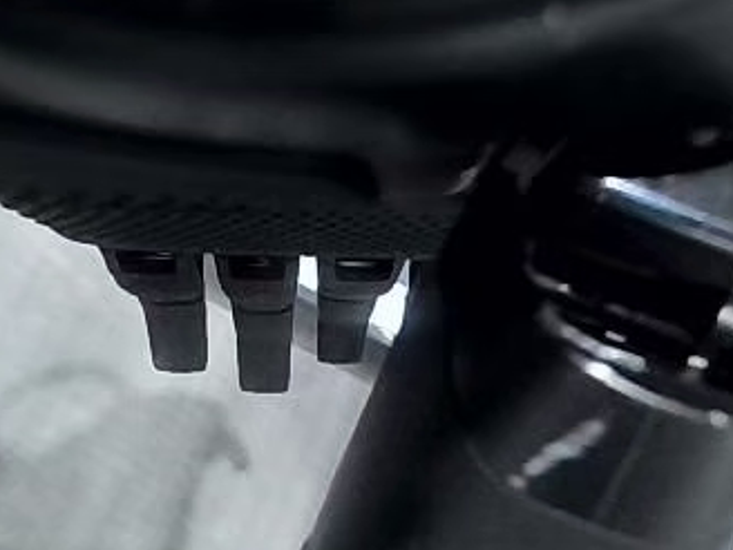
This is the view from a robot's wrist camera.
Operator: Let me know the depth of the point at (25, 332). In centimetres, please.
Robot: 51.7 cm
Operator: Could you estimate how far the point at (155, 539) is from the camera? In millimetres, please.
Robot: 512 mm
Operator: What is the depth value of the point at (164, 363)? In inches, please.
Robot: 6.7 in
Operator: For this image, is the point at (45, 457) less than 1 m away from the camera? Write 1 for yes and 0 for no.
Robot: 1
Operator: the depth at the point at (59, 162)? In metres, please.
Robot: 0.061 m
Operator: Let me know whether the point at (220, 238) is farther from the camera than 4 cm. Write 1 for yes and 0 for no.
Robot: 1
